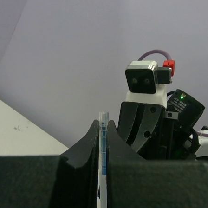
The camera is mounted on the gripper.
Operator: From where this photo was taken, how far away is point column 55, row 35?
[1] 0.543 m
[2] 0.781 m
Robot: [2] 0.781 m
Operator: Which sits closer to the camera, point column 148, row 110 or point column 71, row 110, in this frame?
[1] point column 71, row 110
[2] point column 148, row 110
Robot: [2] point column 148, row 110
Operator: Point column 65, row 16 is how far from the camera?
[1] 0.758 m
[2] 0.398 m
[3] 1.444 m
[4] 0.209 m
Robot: [1] 0.758 m
